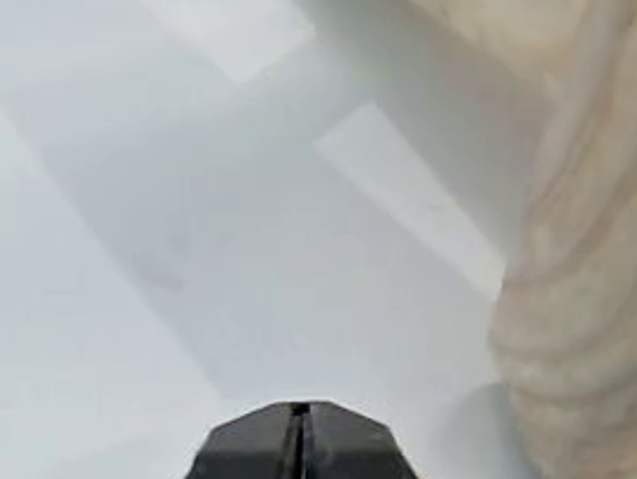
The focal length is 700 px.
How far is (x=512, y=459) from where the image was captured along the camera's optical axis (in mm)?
100

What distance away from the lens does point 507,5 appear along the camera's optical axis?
0.431 ft

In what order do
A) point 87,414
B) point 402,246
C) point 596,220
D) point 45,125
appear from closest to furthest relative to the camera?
point 596,220 → point 87,414 → point 402,246 → point 45,125

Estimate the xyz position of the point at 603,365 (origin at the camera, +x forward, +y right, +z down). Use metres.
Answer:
(0.087, 0.035, 0.016)

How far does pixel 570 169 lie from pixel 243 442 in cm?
4.9

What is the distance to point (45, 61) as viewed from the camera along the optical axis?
0.612ft

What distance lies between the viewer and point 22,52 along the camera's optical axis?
19.0 cm

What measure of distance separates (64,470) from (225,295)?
41mm

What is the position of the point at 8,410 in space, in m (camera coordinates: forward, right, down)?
(0.110, -0.051, 0.027)

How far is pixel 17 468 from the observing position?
0.336 ft

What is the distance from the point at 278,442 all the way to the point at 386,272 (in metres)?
0.055

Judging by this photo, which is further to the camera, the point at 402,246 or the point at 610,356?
the point at 402,246

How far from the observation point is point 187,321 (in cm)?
12.1

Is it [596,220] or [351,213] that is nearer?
[596,220]

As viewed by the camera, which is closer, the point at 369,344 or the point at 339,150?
the point at 369,344

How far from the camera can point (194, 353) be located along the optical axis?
11.5cm

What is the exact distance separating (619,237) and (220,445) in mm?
51

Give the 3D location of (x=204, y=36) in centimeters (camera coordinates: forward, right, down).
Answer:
(18.8, -2.9, -4.9)

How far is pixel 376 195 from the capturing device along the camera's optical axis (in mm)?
144

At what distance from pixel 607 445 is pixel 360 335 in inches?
1.64

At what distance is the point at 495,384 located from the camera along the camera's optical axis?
0.360 feet

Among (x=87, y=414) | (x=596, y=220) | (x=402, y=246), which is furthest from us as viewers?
(x=402, y=246)
